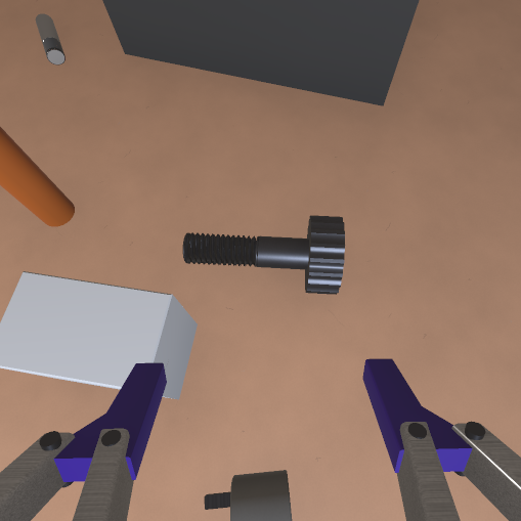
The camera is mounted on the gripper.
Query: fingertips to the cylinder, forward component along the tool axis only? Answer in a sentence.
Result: Only counting the approach direction, the cylinder is forward of the fingertip plane by 123 millimetres.
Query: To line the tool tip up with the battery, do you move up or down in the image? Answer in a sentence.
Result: In the gripper's camera frame, the direction toward the battery is up.
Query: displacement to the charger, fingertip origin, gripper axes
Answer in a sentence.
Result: Getting the fingertips onto the charger requires moving 6 millimetres to the left, 87 millimetres down and 2 millimetres forward.
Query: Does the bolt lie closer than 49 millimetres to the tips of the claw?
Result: no
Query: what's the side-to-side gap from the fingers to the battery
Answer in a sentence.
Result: The side offset from the fingertips to the battery works out to 181 millimetres to the left.
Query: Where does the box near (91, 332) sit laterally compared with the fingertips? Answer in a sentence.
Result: The left-right offset of the box with respect to the end effector is 81 millimetres to the left.
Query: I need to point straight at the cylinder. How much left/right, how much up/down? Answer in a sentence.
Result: Aligning the claw with the cylinder in the gripper's own frame takes 143 millimetres to the left and 42 millimetres up.
